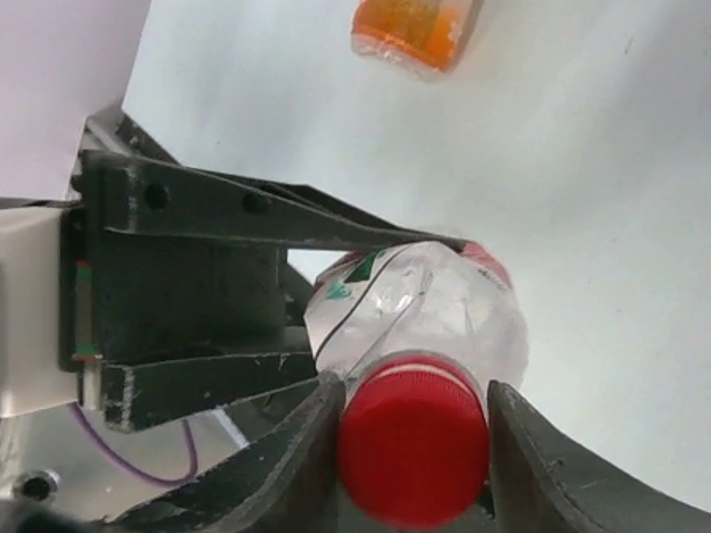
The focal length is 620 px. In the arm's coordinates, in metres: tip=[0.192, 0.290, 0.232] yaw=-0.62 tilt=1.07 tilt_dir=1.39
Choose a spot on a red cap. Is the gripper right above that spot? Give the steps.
Red cap: pixel (410, 440)
Spot straight below the gripper: (678, 365)
Error right in the picture ≈ 0.016 m (measured parallel to the ground, though from here the point appears left of the landing spot)
Error up in the picture ≈ -0.007 m
Picture right, in the arm's axes = (cos(yaw), sin(yaw)) = (cos(-0.62), sin(-0.62)) = (0.814, -0.581)
Picture up, in the arm's axes = (-sin(yaw), cos(yaw)) = (0.581, 0.814)
Move = error right * picture right + error up * picture up = 0.016 * (0.814, -0.581) + (-0.007) * (0.581, 0.814) = (0.009, -0.015) m
New position = tip + move = (0.192, 0.290) + (0.009, -0.015) = (0.201, 0.275) m
Length of the move = sqrt(0.009^2 + (-0.015)^2) = 0.017 m
Lined up (within 0.02 m)? 0.017 < 0.02, so yes
